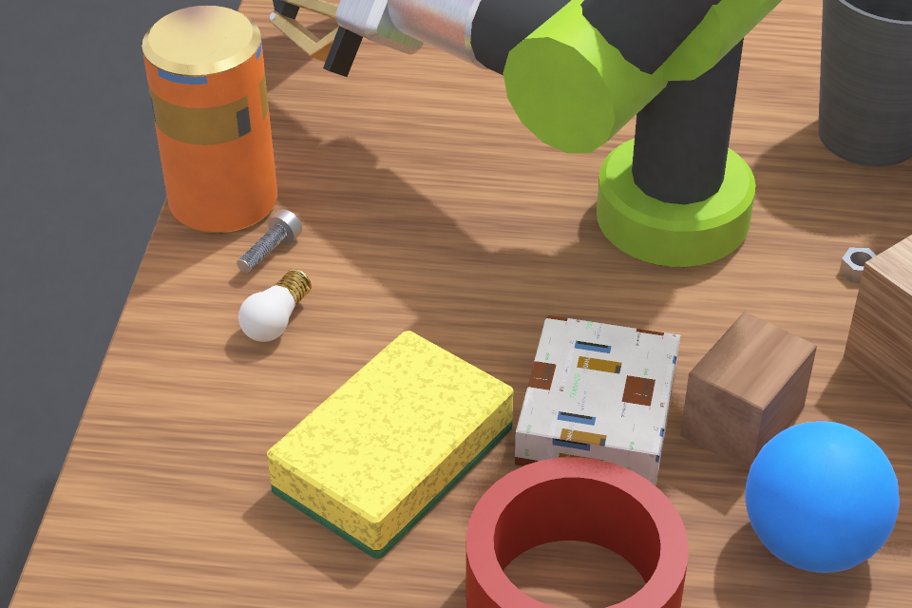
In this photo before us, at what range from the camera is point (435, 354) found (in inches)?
33.23

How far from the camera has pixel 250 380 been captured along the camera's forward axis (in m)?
0.87

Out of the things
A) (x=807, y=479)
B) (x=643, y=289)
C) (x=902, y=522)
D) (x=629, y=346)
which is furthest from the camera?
(x=643, y=289)

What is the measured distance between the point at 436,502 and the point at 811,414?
20.7cm

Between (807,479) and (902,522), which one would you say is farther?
(902,522)

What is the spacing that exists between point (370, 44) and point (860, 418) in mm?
441

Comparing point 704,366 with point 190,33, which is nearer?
point 704,366

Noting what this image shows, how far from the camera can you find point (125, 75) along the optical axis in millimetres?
2324

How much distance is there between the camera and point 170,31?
0.90 metres

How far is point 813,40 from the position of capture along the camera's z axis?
43.46 inches

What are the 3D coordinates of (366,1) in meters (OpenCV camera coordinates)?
(-0.052, -0.176, 0.939)

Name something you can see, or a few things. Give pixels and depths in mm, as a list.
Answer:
- ball (822, 497): 733 mm
- can (212, 118): 898 mm

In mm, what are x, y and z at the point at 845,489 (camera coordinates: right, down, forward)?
(177, 84, 733)

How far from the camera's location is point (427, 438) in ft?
2.63

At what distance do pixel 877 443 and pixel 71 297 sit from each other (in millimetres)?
1343

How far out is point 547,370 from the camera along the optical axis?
84.2 centimetres

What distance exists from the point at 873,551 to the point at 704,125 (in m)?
0.26

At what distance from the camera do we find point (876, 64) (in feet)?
3.10
